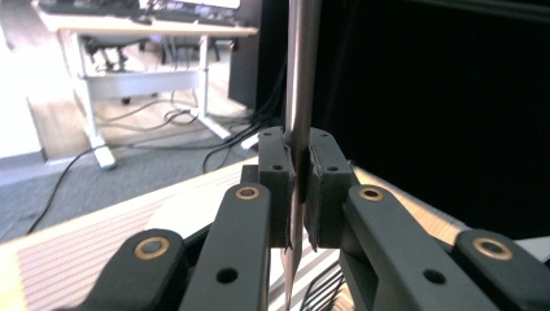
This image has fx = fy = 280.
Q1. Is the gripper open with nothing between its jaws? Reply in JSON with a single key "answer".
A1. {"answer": "no"}

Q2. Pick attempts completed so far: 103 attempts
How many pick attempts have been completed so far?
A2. So far, 103 pick attempts have been completed.

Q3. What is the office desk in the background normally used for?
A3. Working at a computer

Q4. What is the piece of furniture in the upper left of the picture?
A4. It is a desk with a light top and white metal legs.

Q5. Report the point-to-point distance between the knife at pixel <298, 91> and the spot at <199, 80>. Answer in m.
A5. That's roughly 2.23 m.

